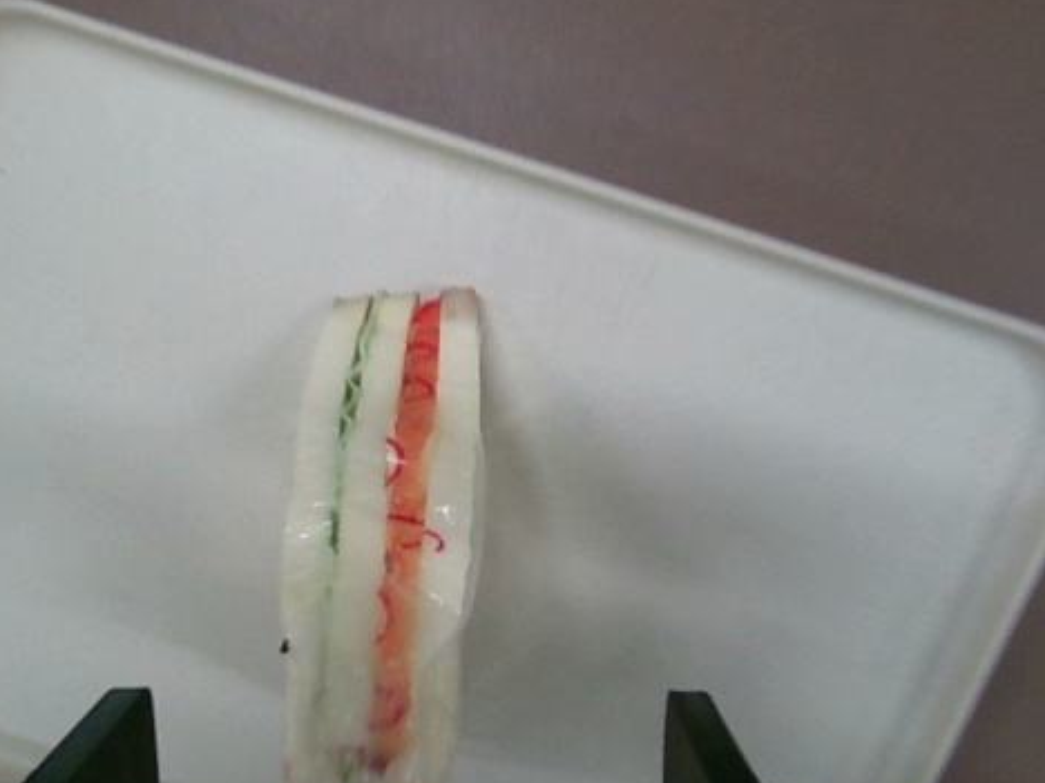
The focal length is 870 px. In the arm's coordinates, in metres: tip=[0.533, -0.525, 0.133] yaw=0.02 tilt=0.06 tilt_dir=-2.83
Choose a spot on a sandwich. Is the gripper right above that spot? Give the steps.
Sandwich: pixel (387, 572)
Going straight down, the gripper lands at: (442, 599)
Error right in the picture ≈ -0.013 m
Error up in the picture ≈ 0.007 m
Picture right, in the arm's axes = (cos(yaw), sin(yaw)) = (cos(0.02), sin(0.02)) = (1.000, 0.020)
Picture up, in the arm's axes = (-sin(yaw), cos(yaw)) = (-0.020, 1.000)
Move = error right · picture right + error up · picture up = -0.013 · (1.000, 0.020) + 0.007 · (-0.020, 1.000) = (-0.013, 0.007) m
Target = tip + move = (0.533, -0.525) + (-0.013, 0.007) = (0.520, -0.518) m
Length of the move = √((-0.013)² + 0.007²) = 0.015 m
Lined up (within 0.02 m)? 0.015 < 0.02, so yes
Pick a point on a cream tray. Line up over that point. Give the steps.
Cream tray: pixel (767, 460)
Going straight down, the gripper lands at: (442, 599)
Error right in the picture ≈ 0.099 m
Error up in the picture ≈ 0.018 m
Picture right, in the arm's axes = (cos(yaw), sin(yaw)) = (cos(0.02), sin(0.02)) = (1.000, 0.020)
Picture up, in the arm's axes = (-sin(yaw), cos(yaw)) = (-0.020, 1.000)
Move = error right · picture right + error up · picture up = 0.099 · (1.000, 0.020) + 0.018 · (-0.020, 1.000) = (0.099, 0.020) m
Target = tip + move = (0.533, -0.525) + (0.099, 0.020) = (0.632, -0.505) m
Length of the move = √(0.099² + 0.020²) = 0.101 m
Lined up to begin with (within 0.02 m)? 0.101 ≥ 0.02, so no
